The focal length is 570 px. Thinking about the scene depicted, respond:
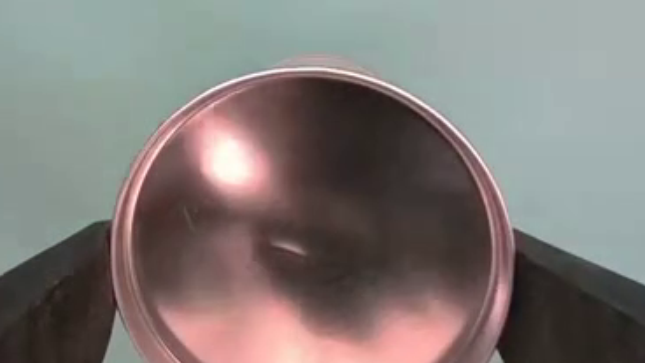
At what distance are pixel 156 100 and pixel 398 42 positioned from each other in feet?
0.359

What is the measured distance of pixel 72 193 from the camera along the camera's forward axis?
0.844 ft

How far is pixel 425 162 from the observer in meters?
0.100

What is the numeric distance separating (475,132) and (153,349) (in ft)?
0.666

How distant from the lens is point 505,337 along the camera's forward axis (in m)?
0.100

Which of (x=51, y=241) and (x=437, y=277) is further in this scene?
(x=51, y=241)

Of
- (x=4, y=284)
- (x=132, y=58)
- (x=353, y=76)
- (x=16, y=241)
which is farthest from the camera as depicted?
(x=16, y=241)

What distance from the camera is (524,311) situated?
9.4 cm

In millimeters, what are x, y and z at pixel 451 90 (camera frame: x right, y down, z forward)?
(56, -41, 259)

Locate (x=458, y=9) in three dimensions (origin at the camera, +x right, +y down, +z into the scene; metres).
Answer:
(0.057, -0.073, 0.247)

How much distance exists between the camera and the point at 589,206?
0.285 metres

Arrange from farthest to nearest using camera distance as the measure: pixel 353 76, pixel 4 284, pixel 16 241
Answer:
pixel 16 241, pixel 353 76, pixel 4 284

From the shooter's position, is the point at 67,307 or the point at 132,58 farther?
the point at 132,58

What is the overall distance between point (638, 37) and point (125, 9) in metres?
0.221

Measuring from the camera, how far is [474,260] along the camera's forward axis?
10.0cm

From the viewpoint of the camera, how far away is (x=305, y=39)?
244 mm

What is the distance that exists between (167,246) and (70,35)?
17.2 centimetres

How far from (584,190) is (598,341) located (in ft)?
0.726

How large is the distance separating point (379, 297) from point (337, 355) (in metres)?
0.013

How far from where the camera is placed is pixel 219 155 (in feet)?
0.329

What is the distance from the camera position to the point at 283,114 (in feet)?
0.326

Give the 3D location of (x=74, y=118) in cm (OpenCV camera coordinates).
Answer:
(-11.3, -2.8, 24.5)

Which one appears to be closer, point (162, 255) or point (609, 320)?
point (609, 320)
